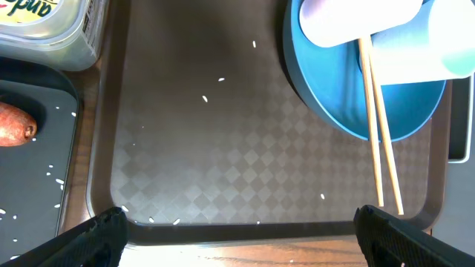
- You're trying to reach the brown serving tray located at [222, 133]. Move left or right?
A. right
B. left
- B
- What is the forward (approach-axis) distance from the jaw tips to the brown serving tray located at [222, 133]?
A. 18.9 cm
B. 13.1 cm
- B
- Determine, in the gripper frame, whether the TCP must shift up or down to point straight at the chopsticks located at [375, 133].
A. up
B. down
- B
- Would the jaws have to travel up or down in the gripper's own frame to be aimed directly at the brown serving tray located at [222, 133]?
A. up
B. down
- B
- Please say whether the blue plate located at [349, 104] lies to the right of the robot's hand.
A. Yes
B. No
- A
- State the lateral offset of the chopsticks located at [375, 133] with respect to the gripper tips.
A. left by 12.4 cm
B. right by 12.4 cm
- B
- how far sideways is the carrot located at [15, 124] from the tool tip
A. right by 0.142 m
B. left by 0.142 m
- B
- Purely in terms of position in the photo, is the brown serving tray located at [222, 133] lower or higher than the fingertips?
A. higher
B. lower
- A
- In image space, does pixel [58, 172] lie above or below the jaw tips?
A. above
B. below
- A
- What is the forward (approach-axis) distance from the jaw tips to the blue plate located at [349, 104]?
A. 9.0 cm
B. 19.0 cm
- B
